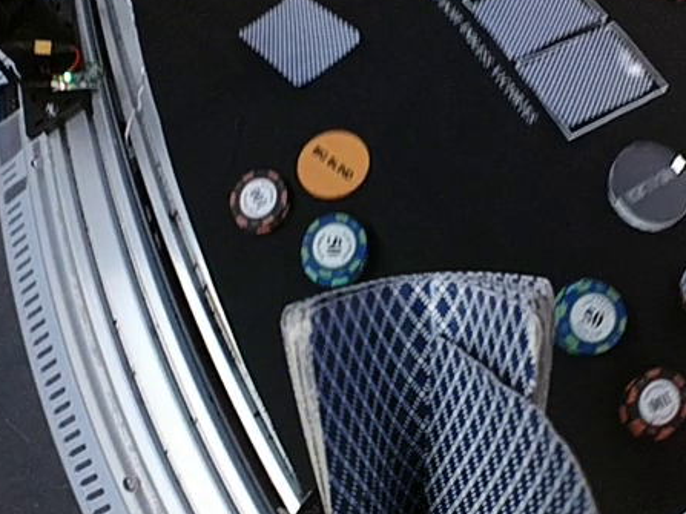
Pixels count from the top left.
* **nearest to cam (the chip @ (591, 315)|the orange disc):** The chip
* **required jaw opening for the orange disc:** 4.8 cm
